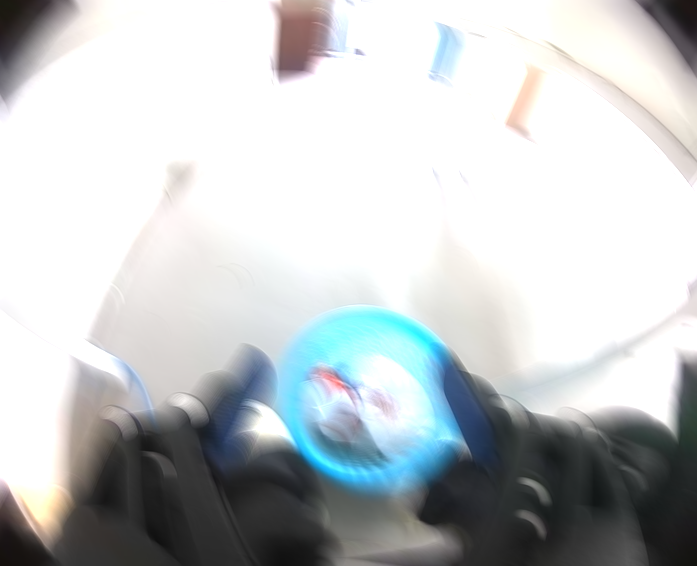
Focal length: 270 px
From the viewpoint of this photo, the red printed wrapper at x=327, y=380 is 48 cm away.
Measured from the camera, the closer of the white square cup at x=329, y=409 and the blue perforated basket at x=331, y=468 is the blue perforated basket.
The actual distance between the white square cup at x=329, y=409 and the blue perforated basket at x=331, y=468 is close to 15 cm.
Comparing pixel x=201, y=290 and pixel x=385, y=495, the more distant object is pixel x=201, y=290.
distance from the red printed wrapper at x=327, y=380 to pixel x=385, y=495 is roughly 31 cm
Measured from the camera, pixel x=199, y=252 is 71 cm away.
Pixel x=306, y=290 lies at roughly 70 cm from the camera.
